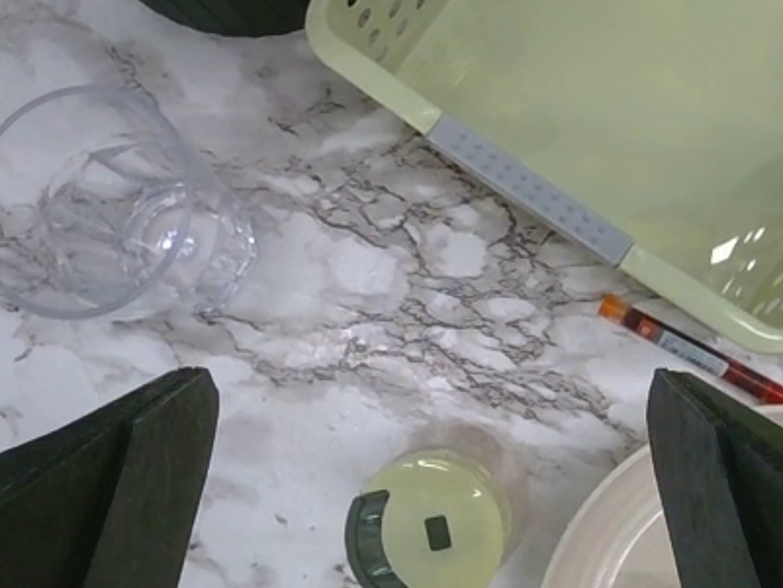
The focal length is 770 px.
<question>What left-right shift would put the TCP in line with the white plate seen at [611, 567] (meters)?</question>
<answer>0.068m right.</answer>
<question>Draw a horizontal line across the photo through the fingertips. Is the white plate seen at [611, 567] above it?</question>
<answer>No.</answer>
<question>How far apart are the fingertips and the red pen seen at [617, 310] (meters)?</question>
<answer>0.196m.</answer>
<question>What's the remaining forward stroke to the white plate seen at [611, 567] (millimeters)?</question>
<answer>34mm.</answer>
